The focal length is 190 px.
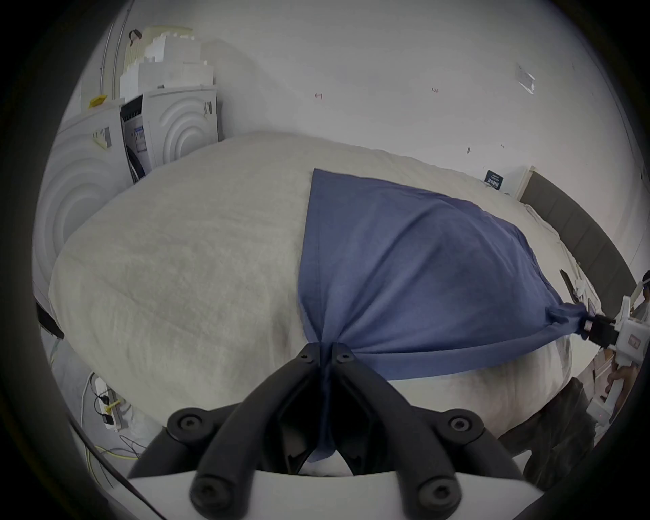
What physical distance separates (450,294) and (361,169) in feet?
1.552

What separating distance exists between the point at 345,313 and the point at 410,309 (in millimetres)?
72

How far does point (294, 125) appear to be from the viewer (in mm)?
955

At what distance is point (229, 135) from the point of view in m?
1.004

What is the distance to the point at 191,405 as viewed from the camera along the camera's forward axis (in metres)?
0.109

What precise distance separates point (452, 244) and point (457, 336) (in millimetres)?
170

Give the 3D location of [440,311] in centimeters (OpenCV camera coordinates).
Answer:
(13.1, 5.7, 18.9)

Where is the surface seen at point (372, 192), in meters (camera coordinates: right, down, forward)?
(0.099, -0.144, 0.381)

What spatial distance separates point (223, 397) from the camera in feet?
0.401

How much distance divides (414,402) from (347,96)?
124.8cm

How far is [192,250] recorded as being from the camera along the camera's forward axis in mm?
230

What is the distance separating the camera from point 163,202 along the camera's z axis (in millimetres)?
306

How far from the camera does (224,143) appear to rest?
0.691 m

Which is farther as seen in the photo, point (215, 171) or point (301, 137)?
point (301, 137)

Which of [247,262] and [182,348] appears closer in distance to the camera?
[182,348]

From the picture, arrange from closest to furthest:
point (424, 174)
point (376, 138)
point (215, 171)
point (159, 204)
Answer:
point (159, 204)
point (215, 171)
point (424, 174)
point (376, 138)

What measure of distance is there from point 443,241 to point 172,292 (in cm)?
39.6

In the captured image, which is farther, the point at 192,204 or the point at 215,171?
the point at 215,171

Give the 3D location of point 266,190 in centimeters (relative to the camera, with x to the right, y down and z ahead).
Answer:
(-12.1, -14.5, 36.9)

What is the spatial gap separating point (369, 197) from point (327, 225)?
13.4 cm

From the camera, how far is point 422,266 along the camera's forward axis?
233 mm

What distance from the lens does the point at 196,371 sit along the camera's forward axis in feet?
0.432

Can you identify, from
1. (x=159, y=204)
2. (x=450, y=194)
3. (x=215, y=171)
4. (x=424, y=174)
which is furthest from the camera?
(x=424, y=174)
